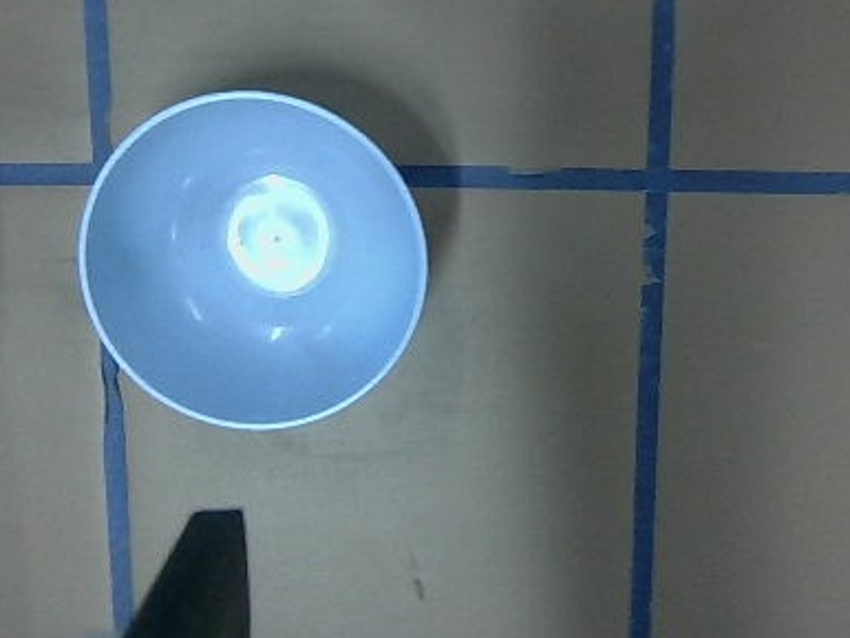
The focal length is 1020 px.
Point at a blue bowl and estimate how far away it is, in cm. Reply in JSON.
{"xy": [252, 248], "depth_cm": 45.6}
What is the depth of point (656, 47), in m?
0.44
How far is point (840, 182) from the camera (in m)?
0.45
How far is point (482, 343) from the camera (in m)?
0.47
